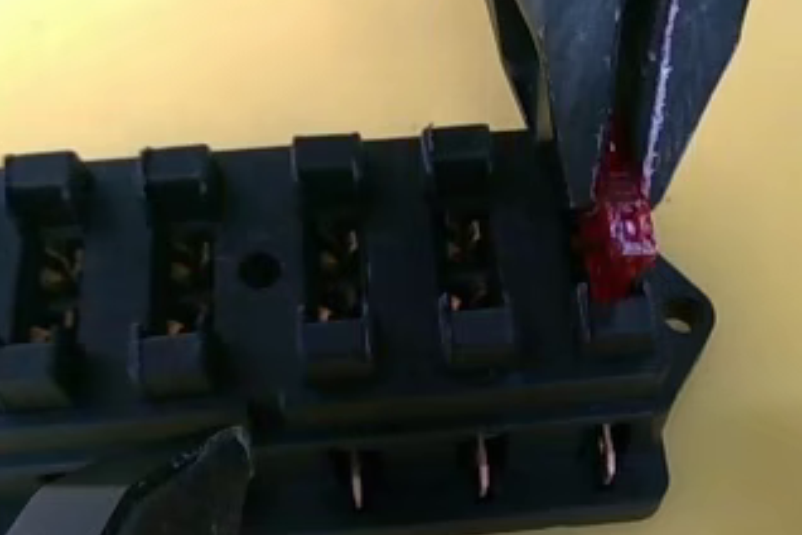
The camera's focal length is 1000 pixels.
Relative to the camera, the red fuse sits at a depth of ten centimetres.
